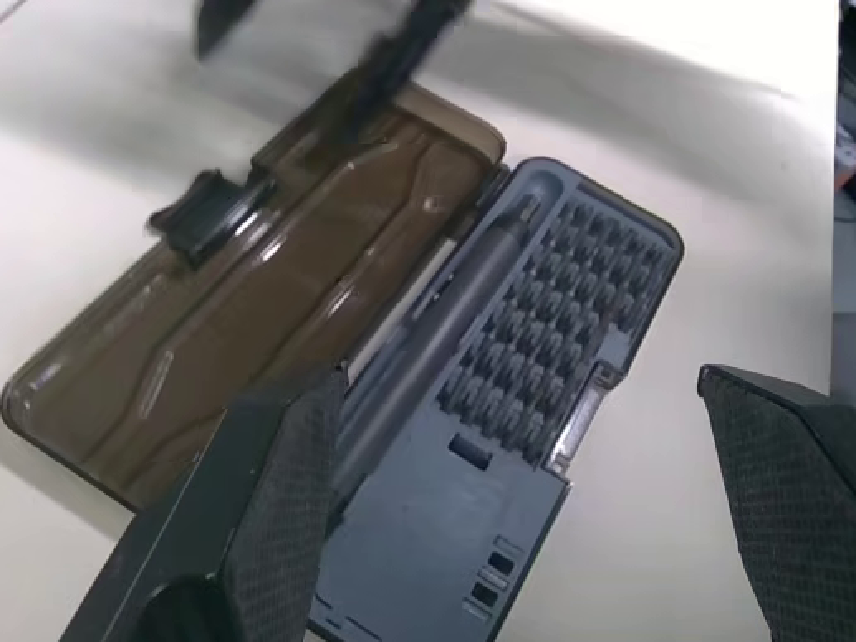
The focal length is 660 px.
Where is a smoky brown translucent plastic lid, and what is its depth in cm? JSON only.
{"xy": [126, 391], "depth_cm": 21.3}
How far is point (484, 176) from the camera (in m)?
0.28
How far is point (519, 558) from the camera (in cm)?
20.9
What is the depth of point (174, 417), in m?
0.21
